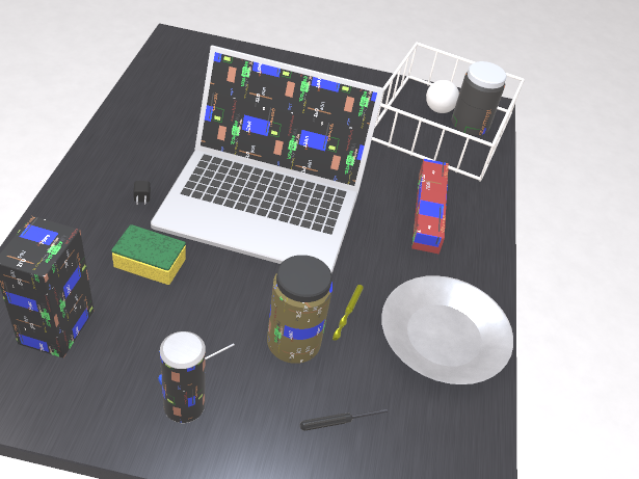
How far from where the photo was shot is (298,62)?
1.539 metres

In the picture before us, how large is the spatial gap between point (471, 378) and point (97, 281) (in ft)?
1.848

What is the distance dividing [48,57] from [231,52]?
66.08 inches

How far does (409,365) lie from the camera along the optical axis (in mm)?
1003

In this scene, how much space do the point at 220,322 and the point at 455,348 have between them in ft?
1.139

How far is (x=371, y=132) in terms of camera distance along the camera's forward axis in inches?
47.92

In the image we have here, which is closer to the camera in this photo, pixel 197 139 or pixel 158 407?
pixel 158 407

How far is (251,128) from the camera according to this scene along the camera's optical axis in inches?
49.26

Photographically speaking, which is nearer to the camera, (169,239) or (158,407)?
(158,407)

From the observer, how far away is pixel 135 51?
2.720 m

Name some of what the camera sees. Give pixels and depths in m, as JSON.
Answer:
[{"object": "plug", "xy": [141, 191], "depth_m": 1.175}, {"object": "box", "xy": [430, 207], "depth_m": 1.213}, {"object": "sponge", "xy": [149, 255], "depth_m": 1.065}, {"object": "plate", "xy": [447, 329], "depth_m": 1.079}]

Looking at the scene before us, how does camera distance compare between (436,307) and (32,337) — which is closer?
(32,337)

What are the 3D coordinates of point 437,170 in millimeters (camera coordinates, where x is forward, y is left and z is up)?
(1282, -212, 123)

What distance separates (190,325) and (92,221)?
26.1cm

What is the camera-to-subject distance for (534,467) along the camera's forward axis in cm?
171.7

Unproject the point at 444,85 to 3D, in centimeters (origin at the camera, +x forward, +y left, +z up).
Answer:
(142.7, -24.9, 30.7)

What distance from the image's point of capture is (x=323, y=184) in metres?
1.260

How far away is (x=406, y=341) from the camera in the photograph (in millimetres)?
1052
